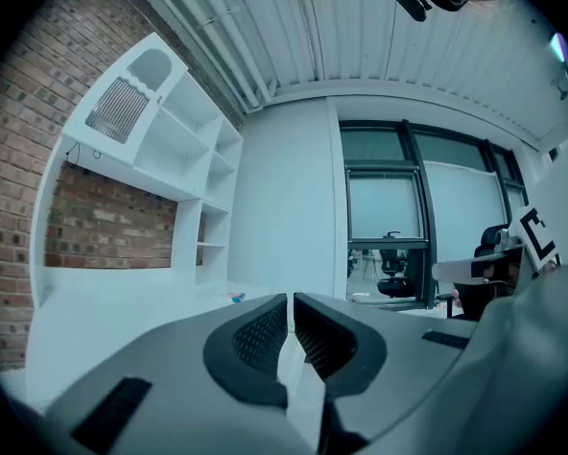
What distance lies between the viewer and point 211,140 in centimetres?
77.7

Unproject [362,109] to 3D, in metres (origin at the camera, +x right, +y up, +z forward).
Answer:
(0.915, 1.390, 1.294)

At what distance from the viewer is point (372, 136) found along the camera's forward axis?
4.852 ft

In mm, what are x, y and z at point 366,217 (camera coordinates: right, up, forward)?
(833, 102, 1351)

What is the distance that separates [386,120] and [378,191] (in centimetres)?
103.3

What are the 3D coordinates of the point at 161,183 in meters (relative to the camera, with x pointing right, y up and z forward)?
(-0.563, 0.199, 0.539)

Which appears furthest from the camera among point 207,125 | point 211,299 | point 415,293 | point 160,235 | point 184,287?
point 415,293

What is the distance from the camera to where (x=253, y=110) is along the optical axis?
1.323 meters

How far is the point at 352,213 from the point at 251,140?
1.332 meters

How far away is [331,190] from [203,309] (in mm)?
1145

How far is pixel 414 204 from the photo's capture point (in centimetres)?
122.6

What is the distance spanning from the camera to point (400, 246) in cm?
107.0

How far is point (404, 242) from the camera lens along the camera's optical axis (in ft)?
3.521

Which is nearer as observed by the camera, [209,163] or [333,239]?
[209,163]

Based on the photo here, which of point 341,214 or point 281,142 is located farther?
point 281,142

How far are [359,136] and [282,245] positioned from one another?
5.404 feet

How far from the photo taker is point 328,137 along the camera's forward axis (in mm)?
1213

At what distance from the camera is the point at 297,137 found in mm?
1295

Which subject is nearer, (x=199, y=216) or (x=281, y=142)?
(x=199, y=216)

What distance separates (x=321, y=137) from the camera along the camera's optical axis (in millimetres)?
1231

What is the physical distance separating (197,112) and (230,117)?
26.96 inches

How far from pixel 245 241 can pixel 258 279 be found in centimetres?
35.6

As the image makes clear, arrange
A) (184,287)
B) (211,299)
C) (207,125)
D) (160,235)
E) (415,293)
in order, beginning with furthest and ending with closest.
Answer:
(415,293) > (207,125) > (160,235) > (184,287) > (211,299)
